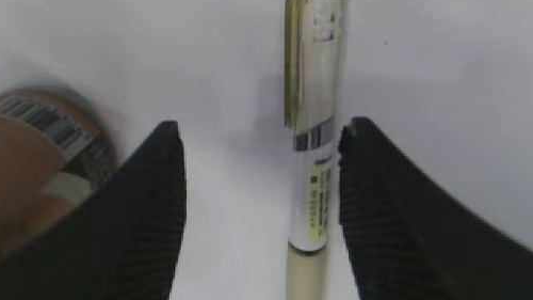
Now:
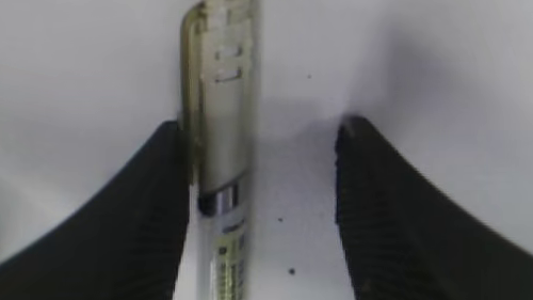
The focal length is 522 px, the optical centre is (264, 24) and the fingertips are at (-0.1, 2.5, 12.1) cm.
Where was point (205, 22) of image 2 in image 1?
out of view
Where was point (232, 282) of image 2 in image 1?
[320, 207]
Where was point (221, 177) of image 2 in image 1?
[311, 120]
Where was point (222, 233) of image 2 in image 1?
[314, 164]
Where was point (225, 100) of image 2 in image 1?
[319, 58]
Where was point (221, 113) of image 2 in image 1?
[314, 68]
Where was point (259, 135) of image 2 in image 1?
[342, 89]
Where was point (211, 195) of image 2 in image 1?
[304, 134]
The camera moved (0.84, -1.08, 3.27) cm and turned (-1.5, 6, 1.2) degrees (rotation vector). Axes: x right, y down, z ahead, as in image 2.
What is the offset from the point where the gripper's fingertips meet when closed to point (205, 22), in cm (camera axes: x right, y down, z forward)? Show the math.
Match in image 1: out of view, so can't triangulate
Depth ≈ 10.7 cm
Right of the camera = (x - centre x) * depth / focal length = (205 - 264) * 10.7 / 522 = -1.2 cm
Down from the camera = (y - centre y) * depth / focal length = (22 - 24) * 10.7 / 522 = 0.0 cm
From the fingertips = (right, down, depth) - fingertips = (-1.2, 0.0, 10.7) - (-0.1, 2.5, 12.1) = (-1.1, -2.5, -1.4) cm
Between the fingers? no
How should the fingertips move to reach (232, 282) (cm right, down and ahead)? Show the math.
Match in image 1: (320, 207)
Lens distortion: small
Corrected for the turn = (320, 207) rotated by (1.5, -6, -1.2) degrees = (268, 190)
Disparity in y = 190 - 282 = -92 px
Pixels from centre = 190 - 24 = 166 px
Depth = (focal length * move down - pixels from centre * move ahead) / disparity = (522 * (-1.08) - 166 * 3.27) / (-92) = (-563.76 - 542.82) / (-92) = -1106.58 / (-92) = 12.0 cm
Right of the camera = (x - centre x) * depth / focal length = (232 - 264) * 12.0 / 522 = -0.7 cm
Down from the camera = (y - centre y) * depth / focal length = (282 - 24) * 12.0 / 522 = 5.9 cm
From the fingertips = (right, down, depth) - fingertips = (-0.7, 5.9, 12.0) - (-0.1, 2.5, 12.1) = (-0.6, 3.4, -0.1) cm
Between the fingers? no
